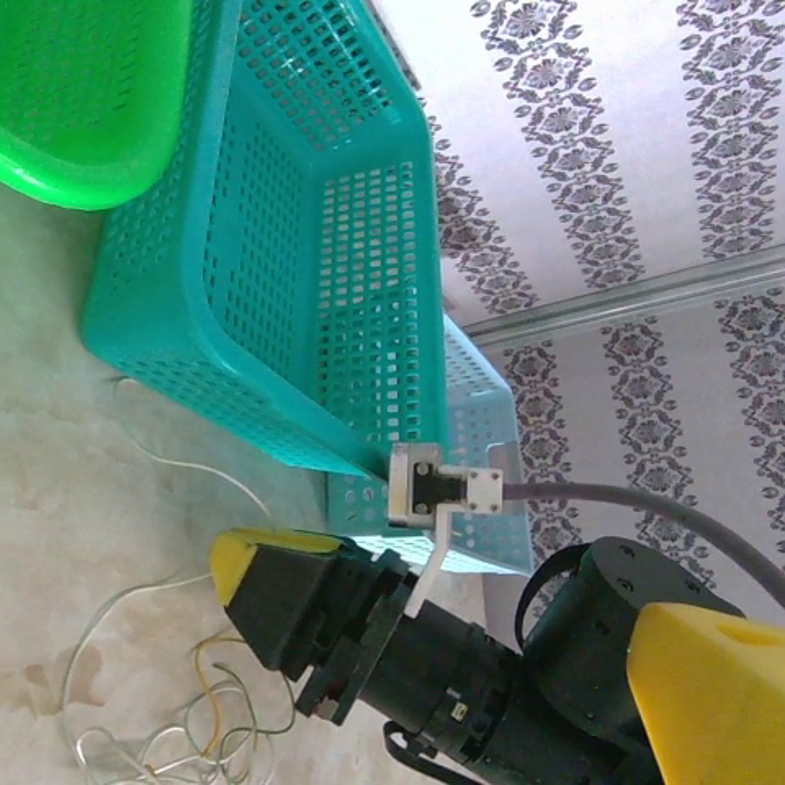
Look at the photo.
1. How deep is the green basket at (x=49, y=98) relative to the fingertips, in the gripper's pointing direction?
That'd be 23.3 cm.
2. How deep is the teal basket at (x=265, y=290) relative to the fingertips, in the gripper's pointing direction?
That'd be 38.5 cm.
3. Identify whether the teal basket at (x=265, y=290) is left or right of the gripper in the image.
Pretty sure it's left.
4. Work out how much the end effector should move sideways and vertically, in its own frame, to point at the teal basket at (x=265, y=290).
It's 3.1 cm to the left and 6.3 cm down in the gripper's frame.
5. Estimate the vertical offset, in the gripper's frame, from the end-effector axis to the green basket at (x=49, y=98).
Estimate: 6.7 cm up.
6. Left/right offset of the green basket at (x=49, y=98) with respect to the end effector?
Around 11.1 cm to the left.
